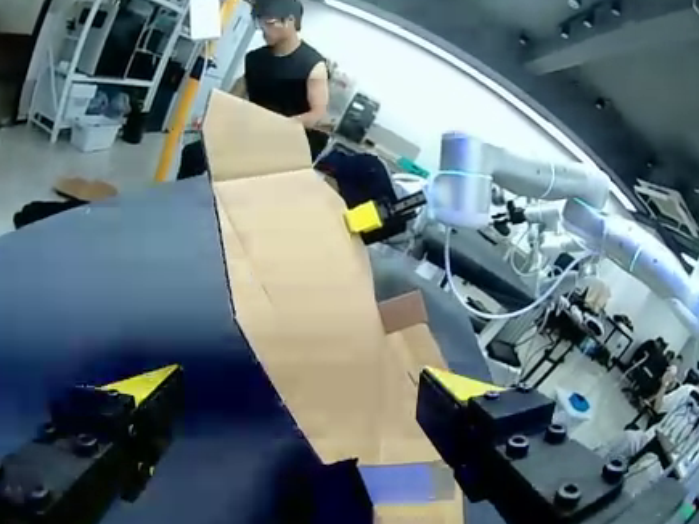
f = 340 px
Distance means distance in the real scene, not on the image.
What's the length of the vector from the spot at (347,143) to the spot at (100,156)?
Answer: 2991 millimetres
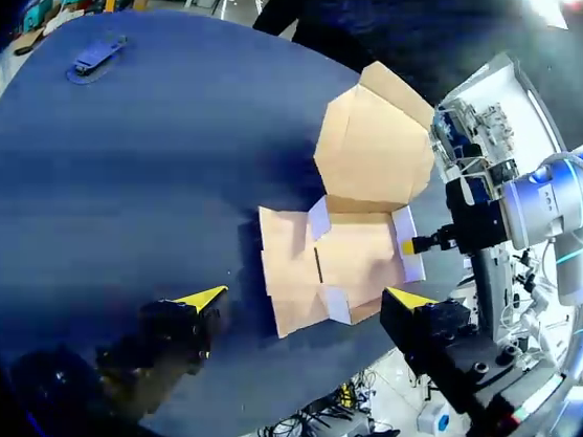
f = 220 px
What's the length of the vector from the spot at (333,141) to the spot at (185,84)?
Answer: 218 millimetres
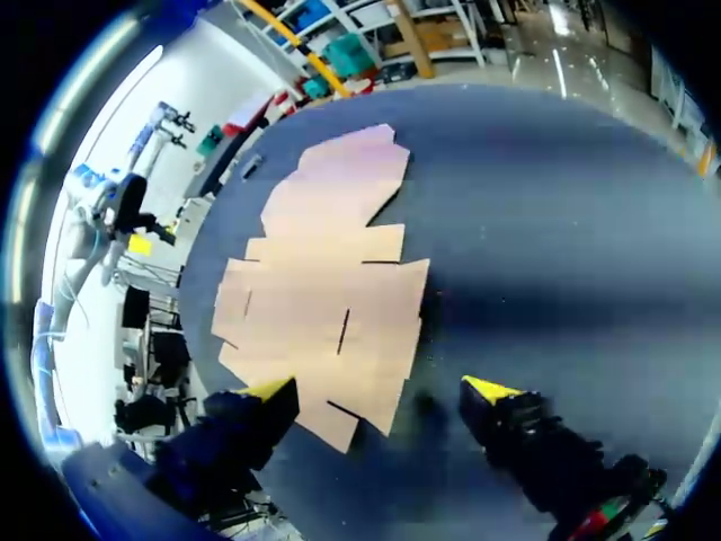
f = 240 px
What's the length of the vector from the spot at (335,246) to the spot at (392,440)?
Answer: 209 millimetres
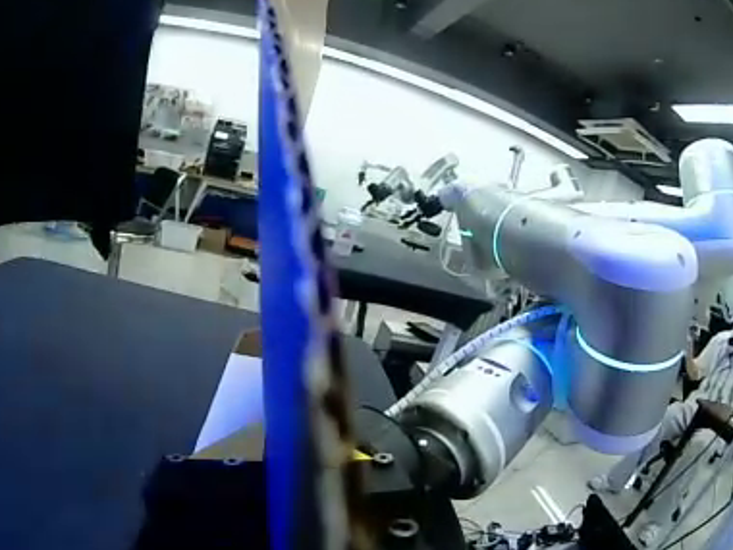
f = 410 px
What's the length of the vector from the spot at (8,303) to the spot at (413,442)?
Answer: 539 millimetres
